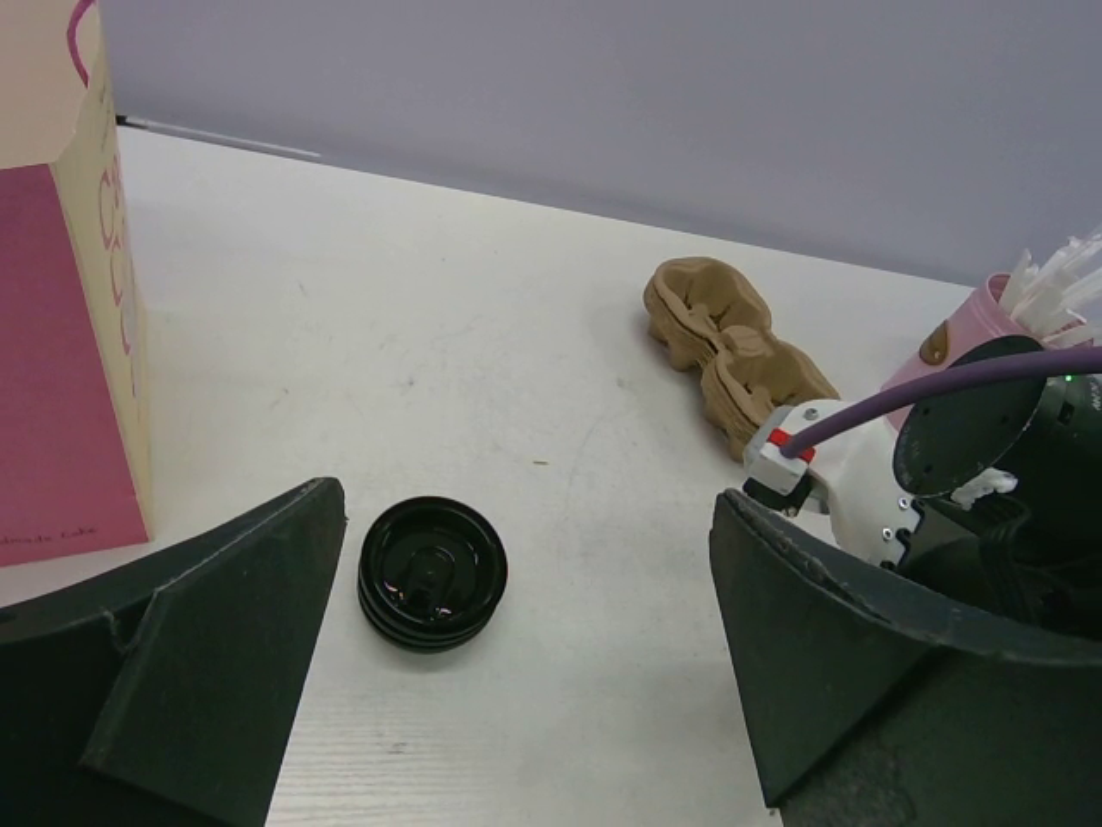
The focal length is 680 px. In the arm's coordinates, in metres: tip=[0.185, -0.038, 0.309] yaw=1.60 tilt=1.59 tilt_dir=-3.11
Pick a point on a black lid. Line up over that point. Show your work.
Black lid: at (434, 569)
Going straight down, the gripper lands at: (389, 788)
Offset right in the picture ≈ 0.005 m
Offset up in the picture ≈ 0.117 m
Picture right, in the arm's axes = (cos(yaw), sin(yaw)) = (cos(1.60), sin(1.60)) = (-0.029, 1.000)
Picture up, in the arm's axes = (-sin(yaw), cos(yaw)) = (-1.000, -0.029)
Move = offset right * picture right + offset up * picture up = 0.005 * (-0.029, 1.000) + 0.117 * (-1.000, -0.029) = (-0.117, 0.002) m
Goal = tip + move = (0.185, -0.038) + (-0.117, 0.002) = (0.068, -0.036) m
Length of the move = sqrt((-0.117)^2 + 0.002^2) = 0.117 m
Lined up before the move (within 0.02 m)? 0.117 >= 0.02, so no
